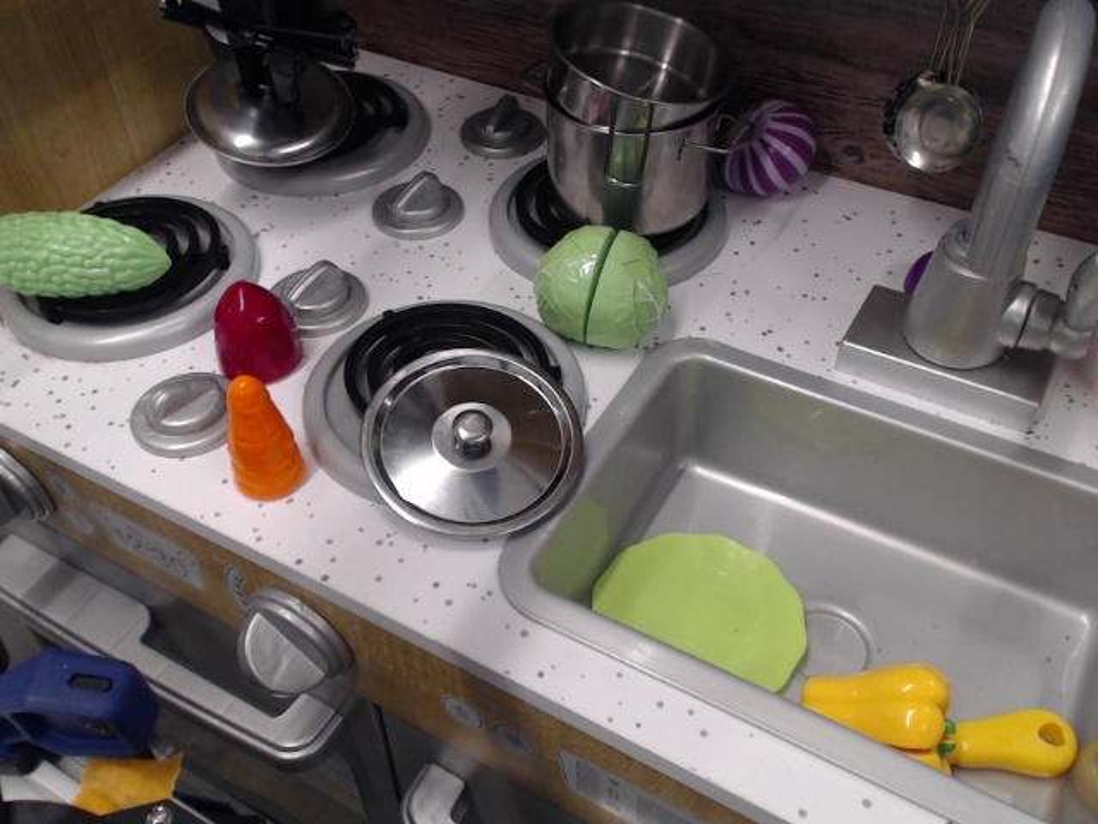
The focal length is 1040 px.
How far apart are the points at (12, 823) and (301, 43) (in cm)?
39.6
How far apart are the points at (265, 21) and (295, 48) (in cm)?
2.2
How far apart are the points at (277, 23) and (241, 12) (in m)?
0.017
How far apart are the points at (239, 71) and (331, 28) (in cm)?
6.9
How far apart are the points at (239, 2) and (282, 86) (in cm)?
5.9
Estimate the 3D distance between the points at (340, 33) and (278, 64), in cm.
4.1
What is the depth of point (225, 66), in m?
0.551
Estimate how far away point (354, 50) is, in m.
0.537
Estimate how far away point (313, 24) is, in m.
0.518
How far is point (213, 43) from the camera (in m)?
0.534
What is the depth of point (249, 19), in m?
0.514
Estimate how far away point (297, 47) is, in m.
0.529
